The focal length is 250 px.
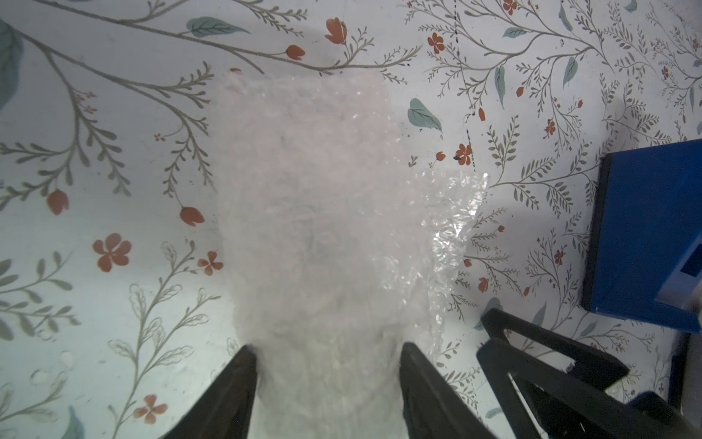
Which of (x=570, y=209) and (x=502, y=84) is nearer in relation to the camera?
(x=502, y=84)

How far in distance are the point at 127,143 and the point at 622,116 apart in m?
0.412

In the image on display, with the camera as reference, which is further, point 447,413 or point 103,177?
point 103,177

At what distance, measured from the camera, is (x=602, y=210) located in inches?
9.09

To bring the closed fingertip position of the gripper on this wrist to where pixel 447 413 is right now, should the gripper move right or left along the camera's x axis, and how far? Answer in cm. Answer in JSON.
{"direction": "right", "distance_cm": 2.8}

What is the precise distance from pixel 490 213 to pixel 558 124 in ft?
0.354

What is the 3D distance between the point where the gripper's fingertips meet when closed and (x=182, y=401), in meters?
0.099

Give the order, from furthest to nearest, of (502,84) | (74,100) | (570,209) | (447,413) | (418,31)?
(570,209) → (502,84) → (418,31) → (74,100) → (447,413)

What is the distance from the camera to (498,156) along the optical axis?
196mm

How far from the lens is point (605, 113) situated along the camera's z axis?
23.5 cm

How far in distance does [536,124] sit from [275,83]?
0.710ft

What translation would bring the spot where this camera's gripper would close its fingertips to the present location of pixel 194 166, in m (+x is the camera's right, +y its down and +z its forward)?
(-0.077, -0.076, 0.038)

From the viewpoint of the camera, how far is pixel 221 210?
13.7 cm

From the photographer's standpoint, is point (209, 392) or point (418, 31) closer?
point (209, 392)

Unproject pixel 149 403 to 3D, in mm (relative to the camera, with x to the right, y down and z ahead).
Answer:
(-97, 91, 127)

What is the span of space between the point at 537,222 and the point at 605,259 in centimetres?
9.7

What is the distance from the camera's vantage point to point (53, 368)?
11.6 cm

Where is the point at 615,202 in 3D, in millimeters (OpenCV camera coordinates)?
(263, -13, 230)

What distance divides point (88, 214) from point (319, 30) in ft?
0.517

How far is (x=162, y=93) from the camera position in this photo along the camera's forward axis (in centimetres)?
12.9

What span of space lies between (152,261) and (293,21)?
0.493ft

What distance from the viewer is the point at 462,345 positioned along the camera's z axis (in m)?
0.185

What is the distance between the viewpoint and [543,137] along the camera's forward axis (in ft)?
0.693

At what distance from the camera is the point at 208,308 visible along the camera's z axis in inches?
5.30

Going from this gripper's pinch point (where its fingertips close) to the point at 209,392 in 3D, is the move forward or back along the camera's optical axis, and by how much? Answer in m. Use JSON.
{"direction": "back", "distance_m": 0.025}

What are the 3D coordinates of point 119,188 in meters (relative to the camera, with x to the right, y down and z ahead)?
(-0.109, -0.014, 0.124)

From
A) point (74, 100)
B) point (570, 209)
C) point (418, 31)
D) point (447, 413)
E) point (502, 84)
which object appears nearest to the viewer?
point (447, 413)
